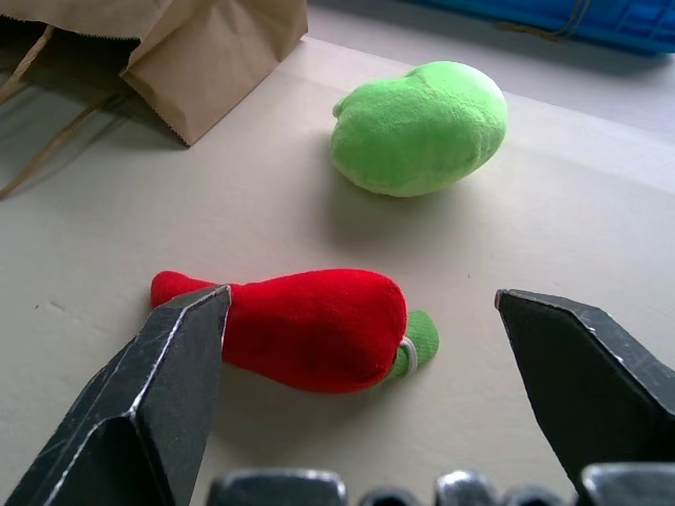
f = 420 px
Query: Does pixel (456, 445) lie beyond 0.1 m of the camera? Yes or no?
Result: yes
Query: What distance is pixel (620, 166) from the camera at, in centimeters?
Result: 24.4 cm
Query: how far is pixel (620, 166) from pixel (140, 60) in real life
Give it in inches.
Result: 10.9 in
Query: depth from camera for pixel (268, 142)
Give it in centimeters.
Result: 23.9 cm
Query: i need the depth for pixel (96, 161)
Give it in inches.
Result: 8.8 in
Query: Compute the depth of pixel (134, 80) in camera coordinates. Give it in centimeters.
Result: 21.8 cm
